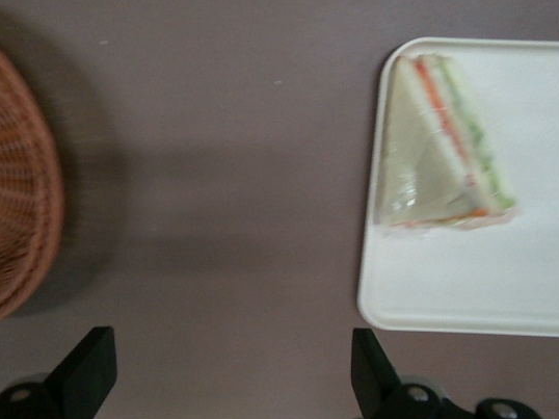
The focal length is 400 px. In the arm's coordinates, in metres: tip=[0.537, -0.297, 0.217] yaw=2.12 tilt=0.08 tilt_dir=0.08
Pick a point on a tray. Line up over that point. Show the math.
Tray: pixel (518, 277)
Where the gripper would land: (260, 205)
Error right in the picture ≈ 0.244 m
Error up in the picture ≈ -0.070 m
Picture right, in the arm's axes = (cos(yaw), sin(yaw)) = (cos(2.12), sin(2.12)) = (-0.522, 0.853)
Picture up, in the arm's axes = (-sin(yaw), cos(yaw)) = (-0.853, -0.522)
Move = error right * picture right + error up * picture up = 0.244 * (-0.522, 0.853) + (-0.070) * (-0.853, -0.522) = (-0.068, 0.245) m
New position = tip + move = (0.537, -0.297) + (-0.068, 0.245) = (0.469, -0.052) m
Distance to move = sqrt((-0.068)^2 + 0.245^2) = 0.254 m
Lined up before the move (within 0.02 m)? 0.254 >= 0.02, so no
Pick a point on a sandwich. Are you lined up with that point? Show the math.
Sandwich: pixel (441, 178)
Where the gripper would land: (260, 205)
Error right in the picture ≈ 0.152 m
Error up in the picture ≈ 0.029 m
Picture right, in the arm's axes = (cos(yaw), sin(yaw)) = (cos(2.12), sin(2.12)) = (-0.522, 0.853)
Picture up, in the arm's axes = (-sin(yaw), cos(yaw)) = (-0.853, -0.522)
Move = error right * picture right + error up * picture up = 0.152 * (-0.522, 0.853) + 0.029 * (-0.853, -0.522) = (-0.104, 0.115) m
New position = tip + move = (0.537, -0.297) + (-0.104, 0.115) = (0.433, -0.182) m
Distance to move = sqrt((-0.104)^2 + 0.115^2) = 0.155 m
Lined up (within 0.02 m)? 0.155 >= 0.02, so no
